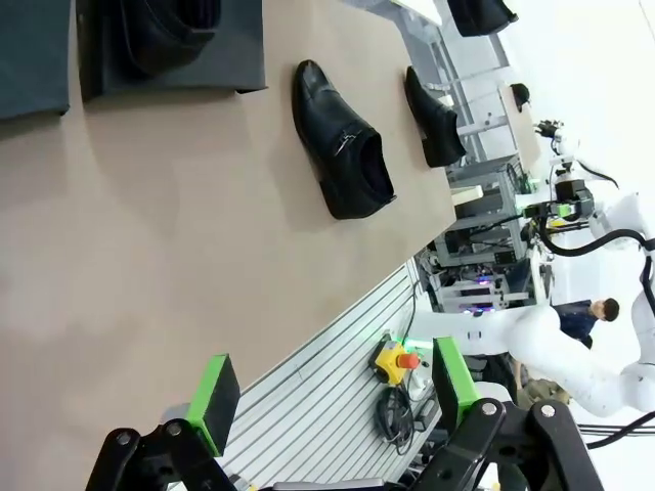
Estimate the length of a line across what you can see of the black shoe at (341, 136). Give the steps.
True size ≈ 10.1 cm
Edge pixels: (308, 150), (368, 125)
Apparent size = √((368 - 308)² + (150 - 125)²) = 65 px
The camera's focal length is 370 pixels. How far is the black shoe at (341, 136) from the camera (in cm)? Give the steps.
Distance from the camera = focal length × true size / apparent size = 370 × 10.1 / 65 = 57.5 cm
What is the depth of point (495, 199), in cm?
239.8
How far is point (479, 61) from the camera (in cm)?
300.1
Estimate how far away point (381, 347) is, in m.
0.888
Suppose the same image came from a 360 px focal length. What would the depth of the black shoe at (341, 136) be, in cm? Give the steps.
Distance from the camera = focal length × true size / apparent size = 360 × 10.1 / 65 = 55.9 cm
